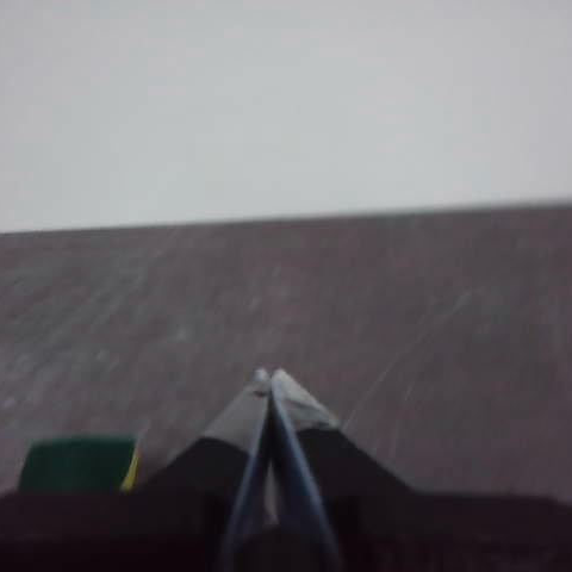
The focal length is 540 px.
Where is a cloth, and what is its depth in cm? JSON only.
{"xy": [76, 461], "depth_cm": 32.4}
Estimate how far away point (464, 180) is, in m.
0.745
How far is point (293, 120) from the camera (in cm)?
73.8
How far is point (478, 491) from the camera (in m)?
0.317
